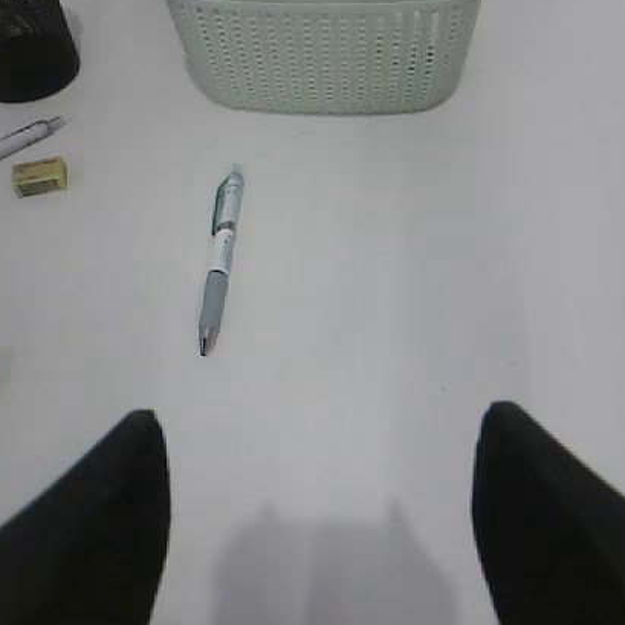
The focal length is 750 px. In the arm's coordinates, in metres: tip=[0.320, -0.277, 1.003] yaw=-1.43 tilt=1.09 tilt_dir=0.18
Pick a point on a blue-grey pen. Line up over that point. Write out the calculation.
Blue-grey pen: at (219, 259)
Where the gripper would land: below the image
Gap right in the image: about -0.072 m
Gap up in the image: about 0.232 m
Image right, in the arm's axes = (cos(yaw), sin(yaw)) = (cos(-1.43), sin(-1.43)) = (0.140, -0.990)
Image up, in the arm's axes = (-sin(yaw), cos(yaw)) = (0.990, 0.140)
Move = gap right * image right + gap up * image up = -0.072 * (0.140, -0.990) + 0.232 * (0.990, 0.140) = (0.220, 0.104) m
Goal = tip + move = (0.320, -0.277) + (0.220, 0.104) = (0.540, -0.173) m
Distance to move = sqrt(0.220^2 + 0.104^2) = 0.243 m
Lined up before the move (within 0.02 m)? 0.243 >= 0.02, so no
